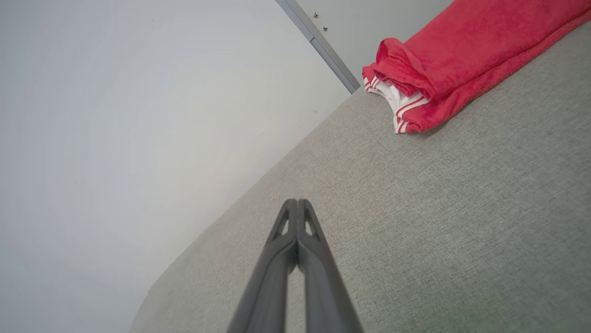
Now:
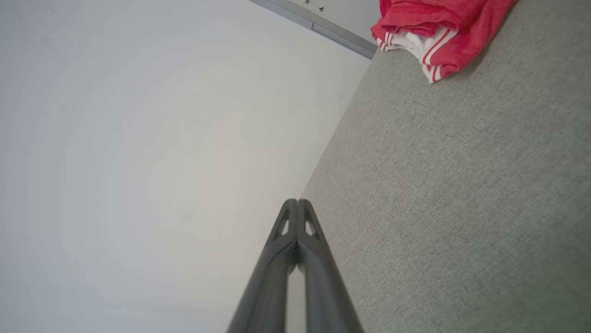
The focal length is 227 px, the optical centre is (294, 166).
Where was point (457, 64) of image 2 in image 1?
[421, 125]
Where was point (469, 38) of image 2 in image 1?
[436, 110]
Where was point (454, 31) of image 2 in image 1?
[426, 100]
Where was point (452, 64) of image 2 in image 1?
[417, 124]
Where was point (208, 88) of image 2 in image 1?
[190, 52]
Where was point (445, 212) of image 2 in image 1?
[376, 238]
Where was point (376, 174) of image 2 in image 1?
[328, 191]
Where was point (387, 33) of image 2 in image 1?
[375, 77]
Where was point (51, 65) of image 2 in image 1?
out of view
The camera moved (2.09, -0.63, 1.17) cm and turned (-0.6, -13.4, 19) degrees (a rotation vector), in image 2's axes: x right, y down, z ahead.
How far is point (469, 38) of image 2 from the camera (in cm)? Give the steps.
Same point in image 1: (436, 110)
Lens distortion: too large to triangulate
Estimated depth ≈ 16.6 cm
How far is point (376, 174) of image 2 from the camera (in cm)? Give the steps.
Same point in image 1: (328, 191)
Lens distortion: small
With the camera's turn undone = (328, 191) rotated by (0.6, 13.4, -19) degrees = (391, 168)
Parallax in x = 391 − 376 = 15 px
Pixels from centre = 391 − 294 = 97 px
Depth = (focal length × move right − pixels from centre × move ahead) ÷ parallax = (227 × 2.09 − 97 × 1.17) ÷ 15 = (474.43 − 113.49) ÷ 15 = 360.94 ÷ 15 = 24.1 cm
